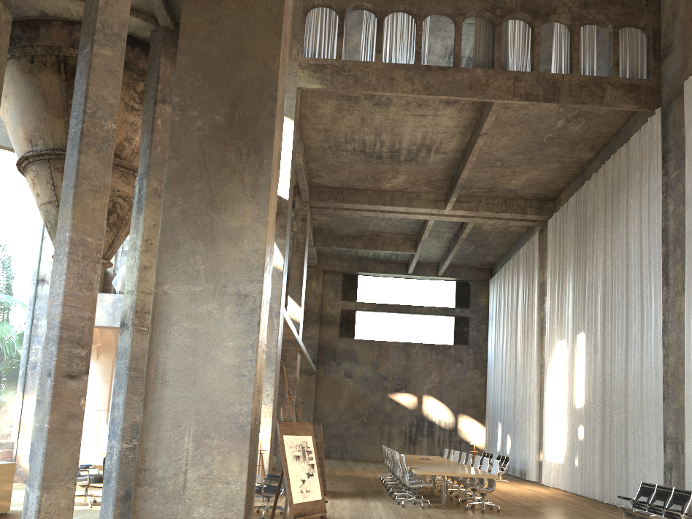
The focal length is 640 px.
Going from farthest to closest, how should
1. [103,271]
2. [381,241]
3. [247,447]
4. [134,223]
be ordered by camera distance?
[381,241] → [103,271] → [134,223] → [247,447]

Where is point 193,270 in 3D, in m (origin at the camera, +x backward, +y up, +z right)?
(-6.52, -0.12, -1.53)

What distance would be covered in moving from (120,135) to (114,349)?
8126 mm

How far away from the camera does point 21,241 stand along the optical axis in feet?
91.7

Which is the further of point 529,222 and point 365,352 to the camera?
point 365,352

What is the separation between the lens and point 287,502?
25.4 ft

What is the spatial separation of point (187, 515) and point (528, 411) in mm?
17691

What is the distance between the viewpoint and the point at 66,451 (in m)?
5.46

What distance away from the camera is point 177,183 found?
6.76 meters

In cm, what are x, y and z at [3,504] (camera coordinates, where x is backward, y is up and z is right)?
(-869, -342, -481)

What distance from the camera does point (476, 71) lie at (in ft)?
48.3

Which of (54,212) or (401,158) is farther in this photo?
(401,158)

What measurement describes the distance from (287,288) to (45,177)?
21.5 meters

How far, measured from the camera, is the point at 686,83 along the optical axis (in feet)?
42.9

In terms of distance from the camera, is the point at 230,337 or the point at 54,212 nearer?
the point at 230,337

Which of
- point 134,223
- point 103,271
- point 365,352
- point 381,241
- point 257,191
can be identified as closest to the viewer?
point 257,191

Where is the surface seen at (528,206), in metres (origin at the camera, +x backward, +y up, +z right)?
(-21.66, 1.75, 6.06)

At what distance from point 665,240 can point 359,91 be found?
7.27m

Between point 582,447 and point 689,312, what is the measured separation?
6007mm

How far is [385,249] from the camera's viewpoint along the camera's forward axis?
2690 centimetres

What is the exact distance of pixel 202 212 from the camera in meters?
6.68

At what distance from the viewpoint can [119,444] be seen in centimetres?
713

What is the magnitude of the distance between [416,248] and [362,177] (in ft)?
22.3
